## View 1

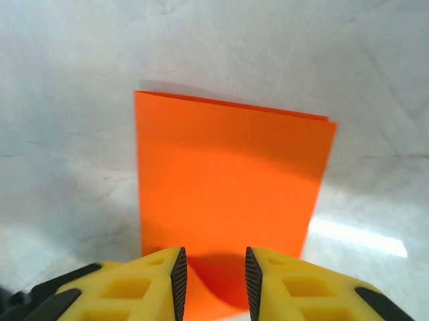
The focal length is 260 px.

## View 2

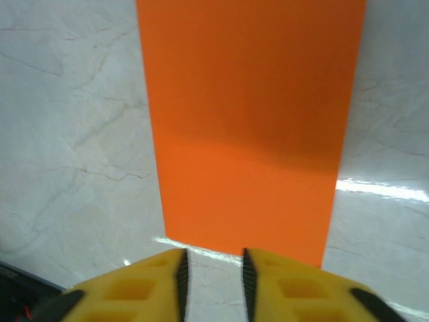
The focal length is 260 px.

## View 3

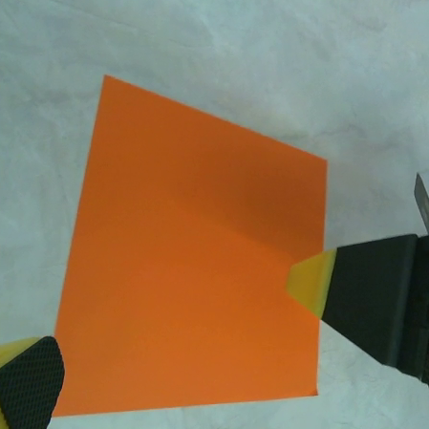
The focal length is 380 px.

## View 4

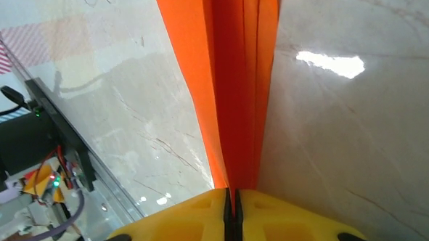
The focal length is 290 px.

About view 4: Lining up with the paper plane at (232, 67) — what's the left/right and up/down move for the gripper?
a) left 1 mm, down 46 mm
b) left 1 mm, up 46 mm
b
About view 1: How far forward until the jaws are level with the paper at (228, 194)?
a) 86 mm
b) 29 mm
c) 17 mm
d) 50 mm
d
